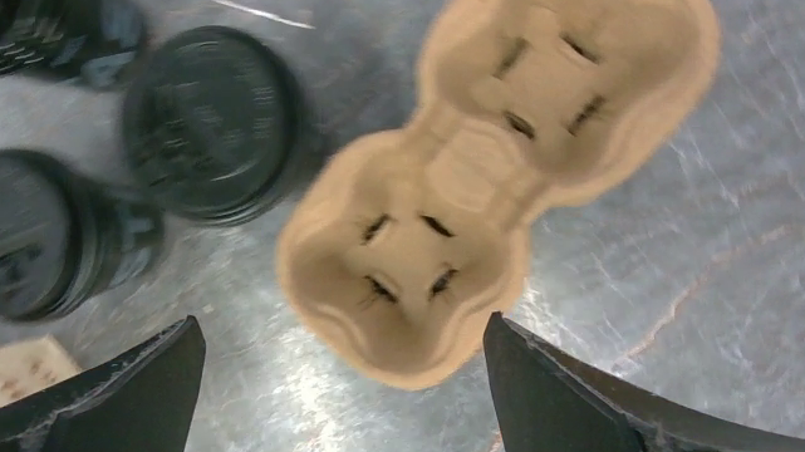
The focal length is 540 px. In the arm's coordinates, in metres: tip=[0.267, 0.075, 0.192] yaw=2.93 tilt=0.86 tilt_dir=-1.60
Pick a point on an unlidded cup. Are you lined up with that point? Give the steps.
Unlidded cup: at (35, 21)
Spot straight below the gripper: (402, 289)
Gap right in the picture ≈ -0.160 m
Gap up in the picture ≈ 0.125 m
Picture right, in the arm's axes = (cos(yaw), sin(yaw)) = (cos(2.93), sin(2.93)) = (-0.978, 0.210)
Picture up, in the arm's axes = (-sin(yaw), cos(yaw)) = (-0.210, -0.978)
Move = gap right × picture right + gap up × picture up = -0.160 × (-0.978, 0.210) + 0.125 × (-0.210, -0.978) = (0.130, -0.156) m
New position = tip + move = (0.267, 0.075) + (0.130, -0.156) = (0.397, -0.081) m
Distance to move = √(0.130² + (-0.156)²) = 0.203 m
Lined up (within 0.02 m)? 0.203 ≥ 0.02, so no
